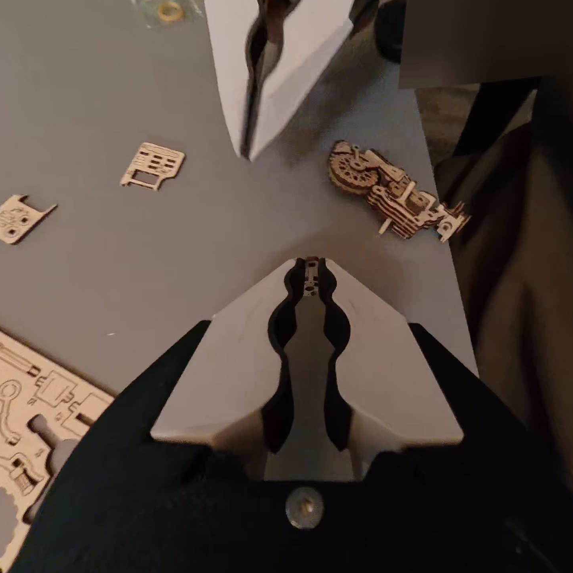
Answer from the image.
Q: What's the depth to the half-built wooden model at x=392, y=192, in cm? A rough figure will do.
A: Approximately 20 cm.
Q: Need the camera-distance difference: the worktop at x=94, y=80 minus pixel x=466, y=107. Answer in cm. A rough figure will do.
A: Approximately -114 cm.
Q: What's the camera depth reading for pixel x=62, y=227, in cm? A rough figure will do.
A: Approximately 20 cm.
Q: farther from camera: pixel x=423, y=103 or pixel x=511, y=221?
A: Pixel x=423, y=103.
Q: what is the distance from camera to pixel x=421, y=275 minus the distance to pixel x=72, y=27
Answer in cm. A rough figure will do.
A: Approximately -5 cm.
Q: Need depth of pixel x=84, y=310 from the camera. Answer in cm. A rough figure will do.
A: Approximately 18 cm.
